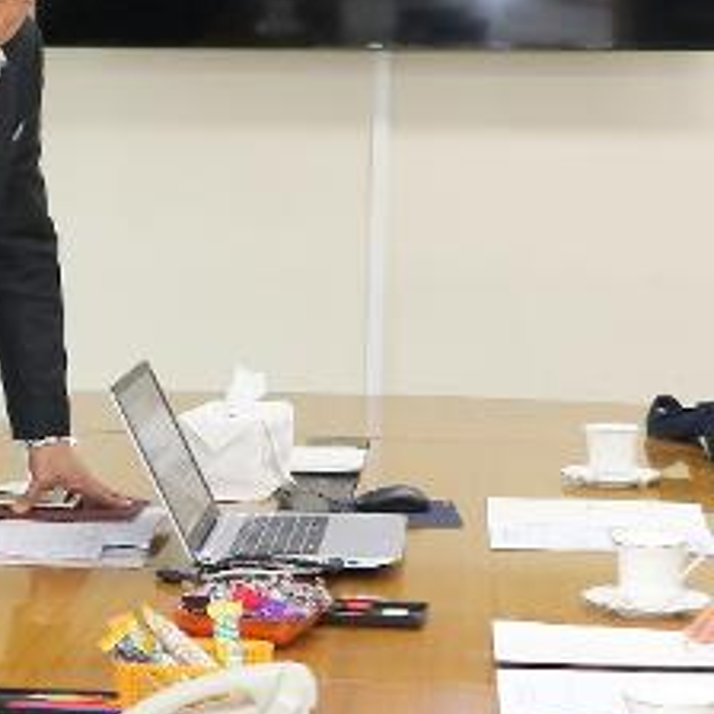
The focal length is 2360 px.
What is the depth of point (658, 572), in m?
2.637
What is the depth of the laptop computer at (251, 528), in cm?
287.5
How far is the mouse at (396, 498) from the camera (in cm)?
317.2
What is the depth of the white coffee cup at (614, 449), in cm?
344.6
